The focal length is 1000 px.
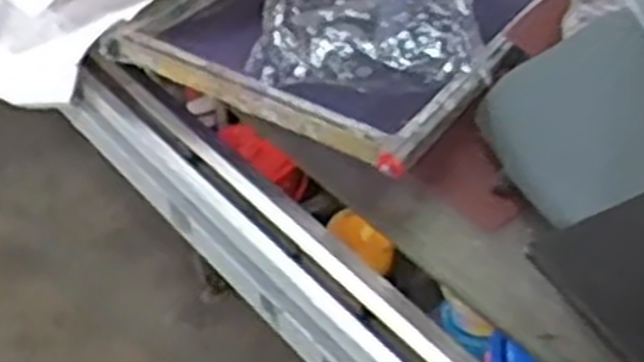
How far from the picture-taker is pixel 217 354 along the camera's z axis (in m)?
1.753

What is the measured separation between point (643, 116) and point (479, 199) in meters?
0.182

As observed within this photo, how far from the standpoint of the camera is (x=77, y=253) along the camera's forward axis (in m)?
2.036

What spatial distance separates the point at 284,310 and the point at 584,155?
1.042ft

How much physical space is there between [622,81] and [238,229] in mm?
405

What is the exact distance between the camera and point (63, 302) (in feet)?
6.283

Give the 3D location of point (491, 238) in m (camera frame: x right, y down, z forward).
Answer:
(0.163, 0.055, 0.952)

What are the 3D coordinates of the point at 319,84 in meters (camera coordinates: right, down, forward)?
(-0.003, -0.104, 1.078)

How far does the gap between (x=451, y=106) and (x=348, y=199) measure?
14.6cm

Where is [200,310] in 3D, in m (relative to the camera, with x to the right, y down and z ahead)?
(-0.230, 0.248, 1.940)

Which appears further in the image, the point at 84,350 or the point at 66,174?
the point at 66,174

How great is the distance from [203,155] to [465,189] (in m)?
0.274

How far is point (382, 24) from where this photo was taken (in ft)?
3.731

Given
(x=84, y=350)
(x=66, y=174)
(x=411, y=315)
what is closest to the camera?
(x=411, y=315)

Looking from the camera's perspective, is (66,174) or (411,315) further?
(66,174)

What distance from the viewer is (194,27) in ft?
3.891

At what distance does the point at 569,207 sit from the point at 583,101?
0.120 metres

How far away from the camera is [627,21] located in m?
1.000

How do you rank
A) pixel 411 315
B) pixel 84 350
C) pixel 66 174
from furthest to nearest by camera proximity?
pixel 66 174, pixel 84 350, pixel 411 315

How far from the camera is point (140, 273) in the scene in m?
2.016

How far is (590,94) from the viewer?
0.966 meters

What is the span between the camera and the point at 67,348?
1788 mm

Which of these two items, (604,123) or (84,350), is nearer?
(604,123)
